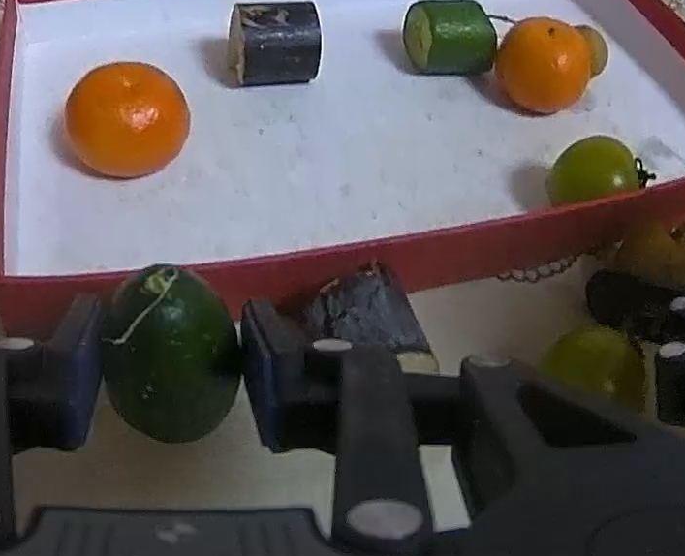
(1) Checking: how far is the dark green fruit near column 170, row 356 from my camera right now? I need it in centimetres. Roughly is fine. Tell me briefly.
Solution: Looks like 13cm.
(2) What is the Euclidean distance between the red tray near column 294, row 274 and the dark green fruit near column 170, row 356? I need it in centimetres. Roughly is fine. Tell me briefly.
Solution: 8cm
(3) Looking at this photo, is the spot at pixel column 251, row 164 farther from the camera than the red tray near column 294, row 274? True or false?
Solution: True.
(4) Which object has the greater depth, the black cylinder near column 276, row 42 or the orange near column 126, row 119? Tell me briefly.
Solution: Probably the black cylinder.
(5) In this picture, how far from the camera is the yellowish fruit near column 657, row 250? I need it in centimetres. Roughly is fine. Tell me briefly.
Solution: The depth is 23cm.
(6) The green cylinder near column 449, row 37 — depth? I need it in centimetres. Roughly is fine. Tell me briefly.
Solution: About 30cm.
